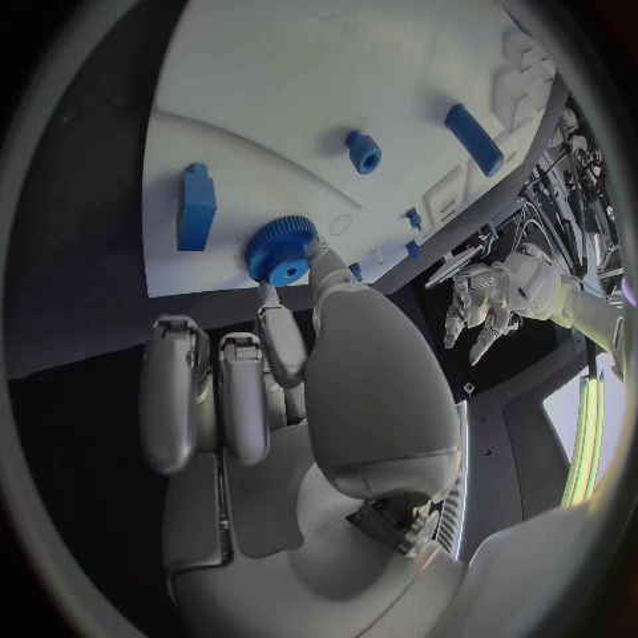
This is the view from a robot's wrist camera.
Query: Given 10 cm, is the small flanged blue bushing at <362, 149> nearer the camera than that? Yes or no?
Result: Yes
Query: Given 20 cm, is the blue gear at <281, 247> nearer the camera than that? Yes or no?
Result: Yes
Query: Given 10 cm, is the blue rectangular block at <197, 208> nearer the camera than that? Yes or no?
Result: Yes
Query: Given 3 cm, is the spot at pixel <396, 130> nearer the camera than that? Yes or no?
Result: No
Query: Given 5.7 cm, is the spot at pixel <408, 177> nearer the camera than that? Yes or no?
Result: No
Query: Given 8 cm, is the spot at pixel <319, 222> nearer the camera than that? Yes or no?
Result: No
